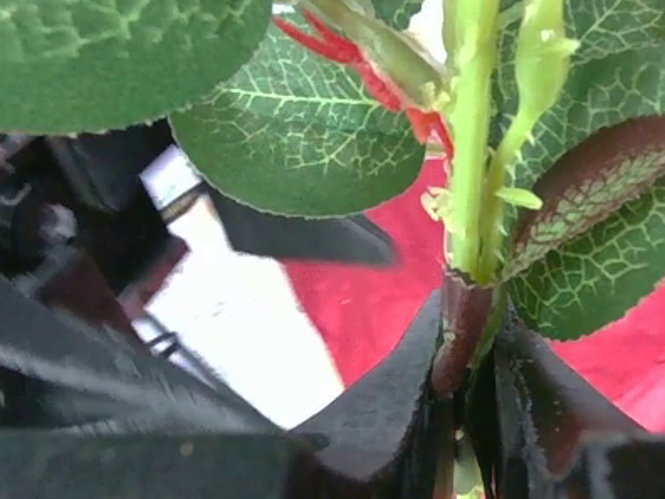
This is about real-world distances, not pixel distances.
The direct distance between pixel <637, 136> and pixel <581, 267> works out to 23 mm.
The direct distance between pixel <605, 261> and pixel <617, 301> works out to 7 mm.
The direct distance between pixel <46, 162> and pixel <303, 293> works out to 364 mm.
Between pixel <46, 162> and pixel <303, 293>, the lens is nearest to pixel <46, 162>.
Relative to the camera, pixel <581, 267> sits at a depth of 109 mm.
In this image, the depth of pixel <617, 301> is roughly 108 mm.
